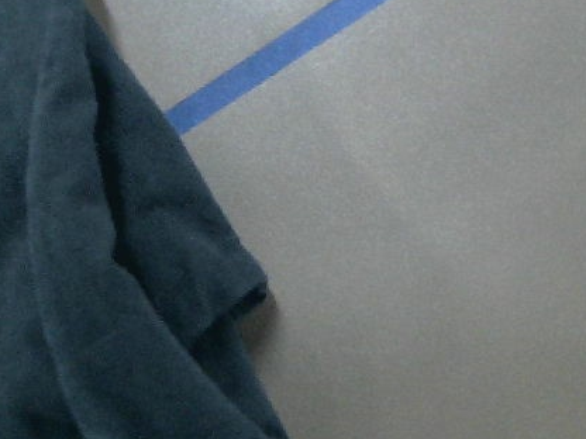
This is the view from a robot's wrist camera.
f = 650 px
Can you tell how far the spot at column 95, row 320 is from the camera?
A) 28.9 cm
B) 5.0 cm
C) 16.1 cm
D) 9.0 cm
C) 16.1 cm
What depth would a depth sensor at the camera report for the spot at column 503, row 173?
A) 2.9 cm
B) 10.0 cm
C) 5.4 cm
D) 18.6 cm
D) 18.6 cm
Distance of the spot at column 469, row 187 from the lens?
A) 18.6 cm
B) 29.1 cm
A) 18.6 cm
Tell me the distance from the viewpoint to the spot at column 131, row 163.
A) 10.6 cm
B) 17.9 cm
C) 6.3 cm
B) 17.9 cm
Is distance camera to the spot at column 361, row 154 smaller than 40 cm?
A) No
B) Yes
B) Yes
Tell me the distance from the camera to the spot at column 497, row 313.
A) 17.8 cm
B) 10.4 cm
A) 17.8 cm
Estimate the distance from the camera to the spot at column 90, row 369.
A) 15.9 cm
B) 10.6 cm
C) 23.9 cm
A) 15.9 cm
